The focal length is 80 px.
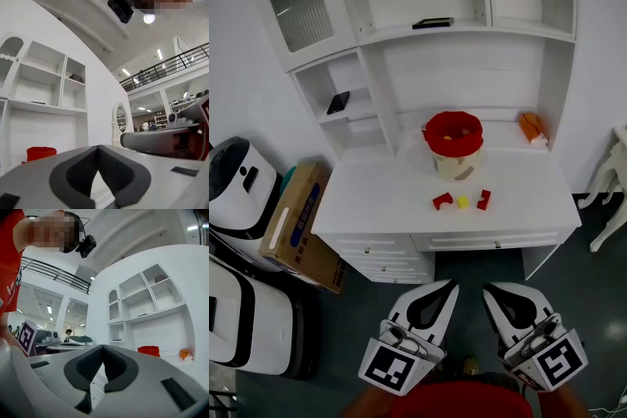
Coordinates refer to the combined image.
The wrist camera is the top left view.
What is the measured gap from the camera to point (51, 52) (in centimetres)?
67.9

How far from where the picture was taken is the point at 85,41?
10.712ft

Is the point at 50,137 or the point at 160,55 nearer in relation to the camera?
the point at 50,137

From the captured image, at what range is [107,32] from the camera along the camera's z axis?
3031 mm

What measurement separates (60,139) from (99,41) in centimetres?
405.9

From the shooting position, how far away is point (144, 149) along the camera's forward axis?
0.108 metres

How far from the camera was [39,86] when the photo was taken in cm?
68.3

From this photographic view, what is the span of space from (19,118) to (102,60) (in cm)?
435.4

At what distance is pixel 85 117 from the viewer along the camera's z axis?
80.1 cm

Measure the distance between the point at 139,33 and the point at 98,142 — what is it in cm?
437.5

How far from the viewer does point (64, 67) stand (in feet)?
2.368

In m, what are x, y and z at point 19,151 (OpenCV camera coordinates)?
(-0.675, 0.391, 0.428)

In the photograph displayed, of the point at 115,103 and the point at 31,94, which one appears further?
the point at 115,103

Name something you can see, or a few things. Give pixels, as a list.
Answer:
- railed balcony (190, 56)

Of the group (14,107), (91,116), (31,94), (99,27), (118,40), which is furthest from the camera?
(118,40)

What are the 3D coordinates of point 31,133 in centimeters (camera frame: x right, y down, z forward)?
(-62.5, 25.5, 54.3)

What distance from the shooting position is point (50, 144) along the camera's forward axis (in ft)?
2.124

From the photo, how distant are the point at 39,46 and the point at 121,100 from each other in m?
1.720
